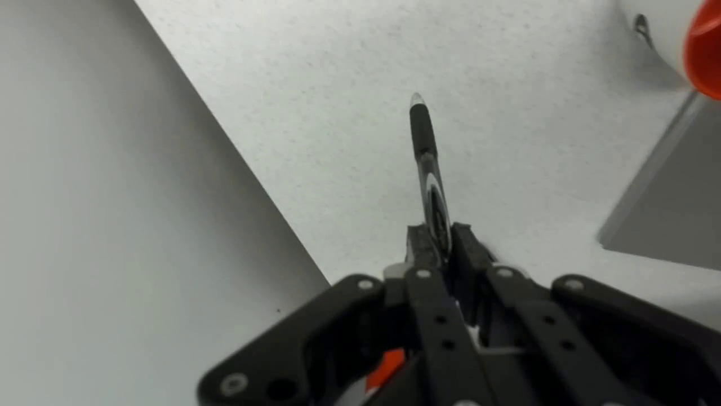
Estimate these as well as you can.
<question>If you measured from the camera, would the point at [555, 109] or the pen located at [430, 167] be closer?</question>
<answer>The pen located at [430, 167].</answer>
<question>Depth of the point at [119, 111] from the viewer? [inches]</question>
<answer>Around 14.8 inches.</answer>
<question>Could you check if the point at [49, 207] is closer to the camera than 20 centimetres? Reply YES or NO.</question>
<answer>NO.</answer>
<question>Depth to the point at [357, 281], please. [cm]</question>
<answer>Around 12.0 centimetres.</answer>
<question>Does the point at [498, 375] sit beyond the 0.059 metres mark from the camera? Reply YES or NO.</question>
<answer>YES.</answer>
